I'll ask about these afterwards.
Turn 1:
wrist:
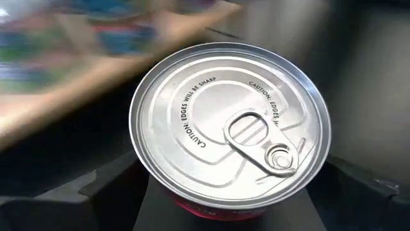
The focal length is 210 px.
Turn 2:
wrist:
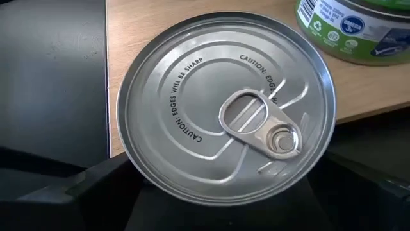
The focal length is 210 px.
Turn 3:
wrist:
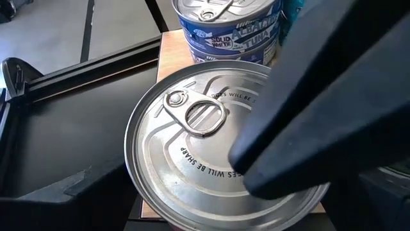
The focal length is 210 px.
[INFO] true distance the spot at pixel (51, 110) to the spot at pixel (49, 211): 0.302 meters.
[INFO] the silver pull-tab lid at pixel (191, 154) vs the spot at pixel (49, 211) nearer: The spot at pixel (49, 211).
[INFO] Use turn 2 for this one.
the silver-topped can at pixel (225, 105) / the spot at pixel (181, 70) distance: 0.030 meters.
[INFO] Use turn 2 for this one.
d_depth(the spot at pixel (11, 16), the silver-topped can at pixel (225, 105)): 0.138 meters.
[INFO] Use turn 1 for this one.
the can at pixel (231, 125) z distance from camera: 0.086 meters.
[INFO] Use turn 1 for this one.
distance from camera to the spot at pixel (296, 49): 0.271 meters.
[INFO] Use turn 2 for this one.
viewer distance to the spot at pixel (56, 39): 0.214 meters.
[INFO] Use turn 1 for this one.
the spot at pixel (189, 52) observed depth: 0.105 meters.
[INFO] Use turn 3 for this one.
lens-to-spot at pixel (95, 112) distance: 0.269 meters.
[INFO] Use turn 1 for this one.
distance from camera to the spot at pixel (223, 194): 0.074 meters.
